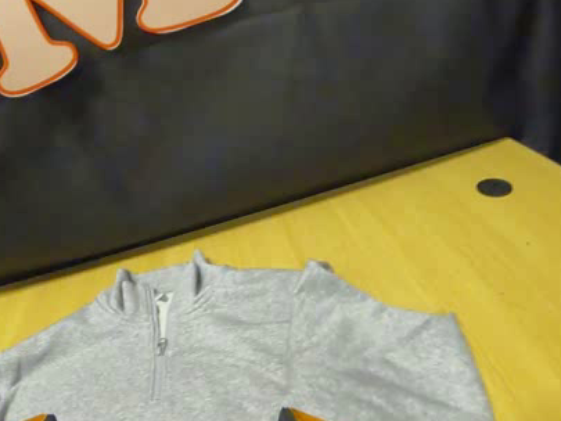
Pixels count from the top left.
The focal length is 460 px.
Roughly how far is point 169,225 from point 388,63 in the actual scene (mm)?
453

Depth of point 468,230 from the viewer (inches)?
22

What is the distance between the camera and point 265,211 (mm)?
733

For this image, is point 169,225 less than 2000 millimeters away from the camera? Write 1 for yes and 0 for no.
1

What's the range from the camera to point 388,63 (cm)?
65

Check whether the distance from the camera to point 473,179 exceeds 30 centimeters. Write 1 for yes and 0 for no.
1

